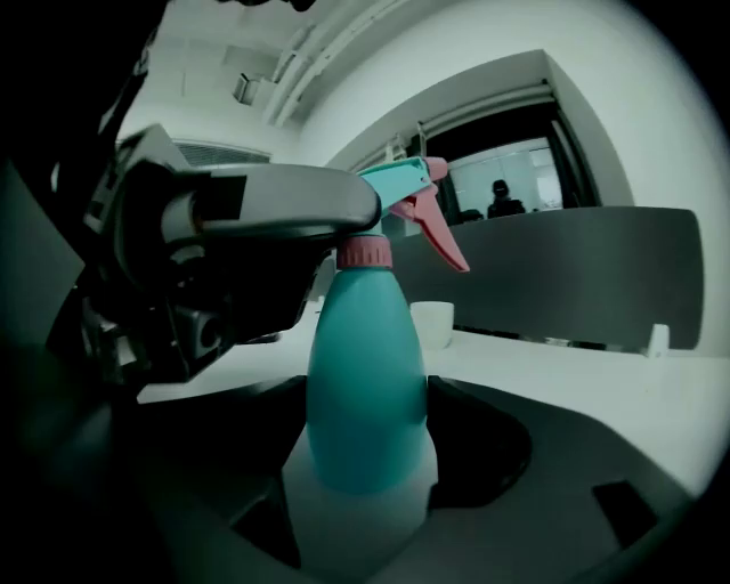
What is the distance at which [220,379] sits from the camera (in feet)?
0.61

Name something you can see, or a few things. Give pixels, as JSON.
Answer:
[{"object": "spray bottle", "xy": [366, 388]}]

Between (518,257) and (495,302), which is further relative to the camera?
(495,302)

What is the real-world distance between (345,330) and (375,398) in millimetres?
47

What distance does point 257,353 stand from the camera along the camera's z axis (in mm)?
289

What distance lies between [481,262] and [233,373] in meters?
0.49

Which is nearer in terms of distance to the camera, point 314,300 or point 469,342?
point 469,342

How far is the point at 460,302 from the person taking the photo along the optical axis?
36.6 cm

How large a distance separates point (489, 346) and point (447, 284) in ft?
0.55

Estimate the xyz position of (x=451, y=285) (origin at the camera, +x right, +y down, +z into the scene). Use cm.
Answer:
(20.1, -1.9, 38.0)

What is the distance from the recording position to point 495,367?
0.20m

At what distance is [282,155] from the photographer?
58.20 inches

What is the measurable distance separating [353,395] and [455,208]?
1162mm

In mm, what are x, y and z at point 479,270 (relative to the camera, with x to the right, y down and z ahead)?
(240, -48, 323)

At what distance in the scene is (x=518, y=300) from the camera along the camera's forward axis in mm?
267

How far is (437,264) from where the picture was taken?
400mm

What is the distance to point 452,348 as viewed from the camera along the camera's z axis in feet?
0.95

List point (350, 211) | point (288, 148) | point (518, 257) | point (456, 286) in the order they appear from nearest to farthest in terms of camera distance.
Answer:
point (350, 211), point (518, 257), point (456, 286), point (288, 148)
